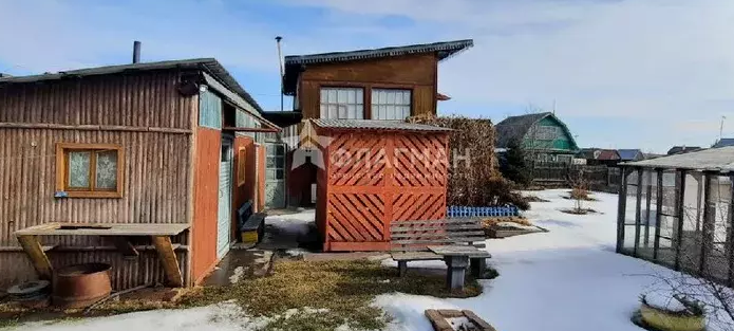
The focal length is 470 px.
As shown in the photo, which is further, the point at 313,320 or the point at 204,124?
the point at 204,124

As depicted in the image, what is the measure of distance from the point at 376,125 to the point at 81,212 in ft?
20.1

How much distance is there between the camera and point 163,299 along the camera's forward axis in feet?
23.5

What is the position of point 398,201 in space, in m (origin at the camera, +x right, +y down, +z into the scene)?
(0.74, 0.83, 11.10)

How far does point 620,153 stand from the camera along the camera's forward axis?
40.3 m

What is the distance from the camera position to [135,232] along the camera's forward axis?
274 inches

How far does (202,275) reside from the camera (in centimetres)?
849

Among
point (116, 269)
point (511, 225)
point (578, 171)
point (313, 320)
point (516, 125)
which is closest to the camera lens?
point (313, 320)

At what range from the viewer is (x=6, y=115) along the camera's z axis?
24.3ft

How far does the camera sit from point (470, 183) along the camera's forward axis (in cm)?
1607

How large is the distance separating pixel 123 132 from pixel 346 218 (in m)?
5.07

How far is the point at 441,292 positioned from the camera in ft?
25.5

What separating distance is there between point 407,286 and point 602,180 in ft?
73.7

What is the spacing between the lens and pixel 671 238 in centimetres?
947

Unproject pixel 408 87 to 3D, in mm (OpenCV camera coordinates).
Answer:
(1501, -2864, 17189)

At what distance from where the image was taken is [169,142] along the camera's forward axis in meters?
7.68

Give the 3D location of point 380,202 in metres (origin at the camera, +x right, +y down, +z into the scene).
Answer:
(0.32, 0.85, 11.01)

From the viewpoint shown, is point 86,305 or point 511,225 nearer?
point 86,305

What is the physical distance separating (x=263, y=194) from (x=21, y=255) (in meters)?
9.82

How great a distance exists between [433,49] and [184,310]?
508 inches

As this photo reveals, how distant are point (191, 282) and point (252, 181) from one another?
7638 millimetres

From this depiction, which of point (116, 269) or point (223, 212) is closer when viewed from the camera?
point (116, 269)

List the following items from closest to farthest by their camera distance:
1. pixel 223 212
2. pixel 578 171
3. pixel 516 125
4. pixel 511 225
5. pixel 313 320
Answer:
pixel 313 320 → pixel 223 212 → pixel 511 225 → pixel 578 171 → pixel 516 125
